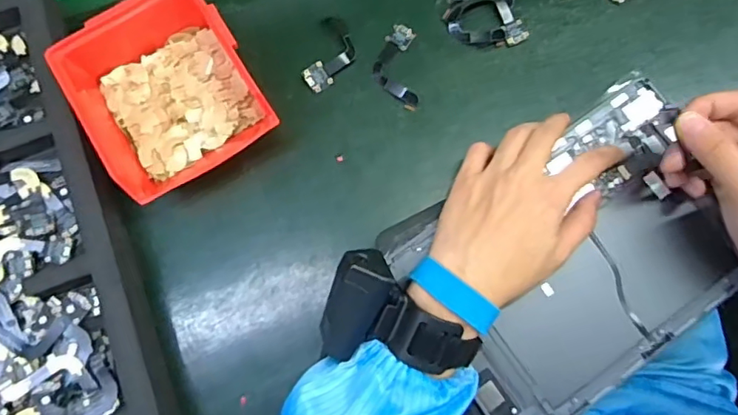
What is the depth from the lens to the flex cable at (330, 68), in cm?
46.0
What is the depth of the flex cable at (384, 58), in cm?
46.1
